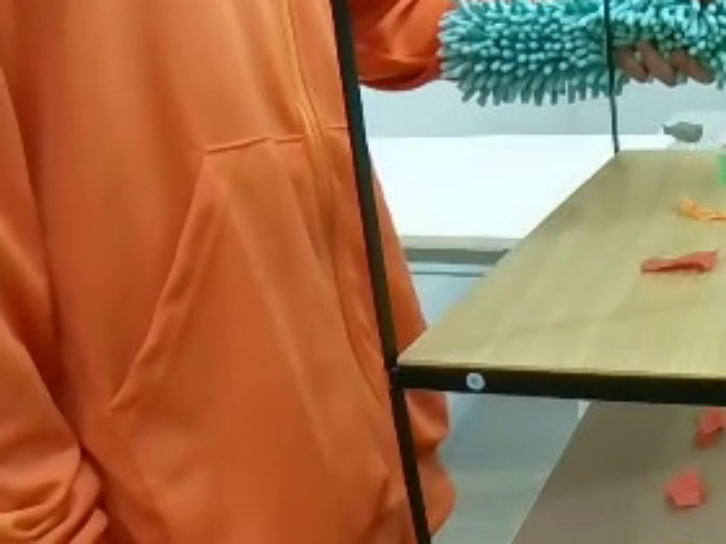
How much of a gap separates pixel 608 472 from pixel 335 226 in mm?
236

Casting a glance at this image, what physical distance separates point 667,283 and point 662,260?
3.3 centimetres

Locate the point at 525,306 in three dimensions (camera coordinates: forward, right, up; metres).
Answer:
(0.416, 0.072, -0.015)

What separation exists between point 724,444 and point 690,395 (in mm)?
275

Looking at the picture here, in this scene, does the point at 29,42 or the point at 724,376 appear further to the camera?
the point at 29,42

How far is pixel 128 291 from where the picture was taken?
51.8 centimetres

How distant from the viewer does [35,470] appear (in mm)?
486

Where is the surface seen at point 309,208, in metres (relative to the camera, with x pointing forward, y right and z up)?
(0.586, -0.034, 0.040)

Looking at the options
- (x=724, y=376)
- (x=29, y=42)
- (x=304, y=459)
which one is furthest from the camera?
(x=304, y=459)

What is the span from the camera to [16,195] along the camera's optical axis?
0.478 meters

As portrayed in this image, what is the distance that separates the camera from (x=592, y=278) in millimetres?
442

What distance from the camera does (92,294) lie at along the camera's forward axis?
0.511m

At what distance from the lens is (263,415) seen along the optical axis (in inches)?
21.69

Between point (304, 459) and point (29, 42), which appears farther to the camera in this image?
point (304, 459)

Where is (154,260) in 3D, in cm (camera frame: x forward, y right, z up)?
(52.1, -11.8, 0.8)

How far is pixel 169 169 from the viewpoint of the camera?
52.2cm

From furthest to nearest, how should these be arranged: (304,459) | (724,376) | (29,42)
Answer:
1. (304,459)
2. (29,42)
3. (724,376)

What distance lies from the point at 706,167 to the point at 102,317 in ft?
1.317

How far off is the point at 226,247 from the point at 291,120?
10.1 cm

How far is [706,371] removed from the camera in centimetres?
32.9

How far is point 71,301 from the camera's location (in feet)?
1.677

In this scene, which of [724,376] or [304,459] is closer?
[724,376]

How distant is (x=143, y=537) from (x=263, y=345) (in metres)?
0.137
